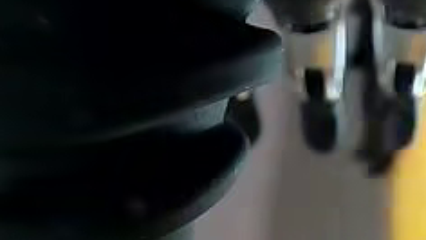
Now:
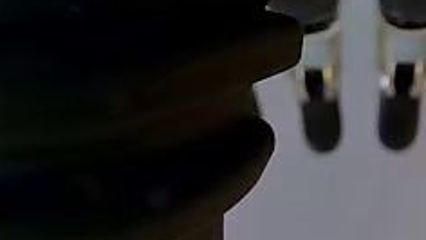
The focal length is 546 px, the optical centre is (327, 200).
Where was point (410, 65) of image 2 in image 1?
on the gripper
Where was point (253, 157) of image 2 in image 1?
on the gripper
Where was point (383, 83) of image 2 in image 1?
on the gripper
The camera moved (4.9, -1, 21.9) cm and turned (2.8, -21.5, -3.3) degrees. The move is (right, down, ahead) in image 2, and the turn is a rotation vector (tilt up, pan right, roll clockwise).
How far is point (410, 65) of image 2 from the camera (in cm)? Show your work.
Match in image 1: it moves with the camera, so can't triangulate
Depth ~ 16.5 cm
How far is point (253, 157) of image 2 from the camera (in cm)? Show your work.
Match in image 1: it moves with the camera, so can't triangulate
Depth ~ 7.2 cm
